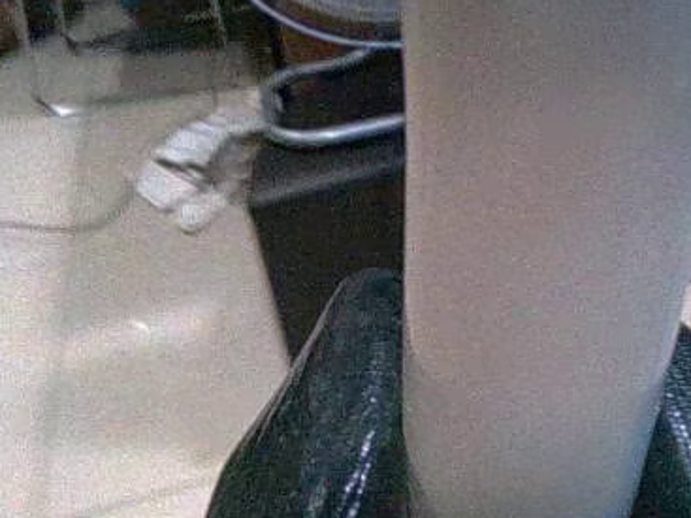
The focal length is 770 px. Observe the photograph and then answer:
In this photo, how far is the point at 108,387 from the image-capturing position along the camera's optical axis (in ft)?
3.193

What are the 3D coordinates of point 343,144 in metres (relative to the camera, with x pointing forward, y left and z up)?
(0.854, 0.000, 0.128)

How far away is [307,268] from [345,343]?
2.611ft

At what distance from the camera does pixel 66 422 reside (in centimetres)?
94.2

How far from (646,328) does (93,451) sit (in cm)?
93.2

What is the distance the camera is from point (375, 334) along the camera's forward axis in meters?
0.068

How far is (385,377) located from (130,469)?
87.9cm

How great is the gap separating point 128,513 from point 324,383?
84.9 cm

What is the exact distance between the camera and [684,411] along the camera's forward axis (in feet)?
0.196

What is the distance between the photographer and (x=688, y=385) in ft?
0.203

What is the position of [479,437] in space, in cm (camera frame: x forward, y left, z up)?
(5.7, -1.0, -1.4)

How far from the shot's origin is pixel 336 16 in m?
0.824

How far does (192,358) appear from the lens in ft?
3.257

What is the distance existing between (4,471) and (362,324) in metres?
0.946

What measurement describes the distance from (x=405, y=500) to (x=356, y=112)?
841 mm

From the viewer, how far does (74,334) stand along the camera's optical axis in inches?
41.47

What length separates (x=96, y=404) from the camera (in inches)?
37.72

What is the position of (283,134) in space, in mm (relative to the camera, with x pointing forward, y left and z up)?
(867, 68, 139)
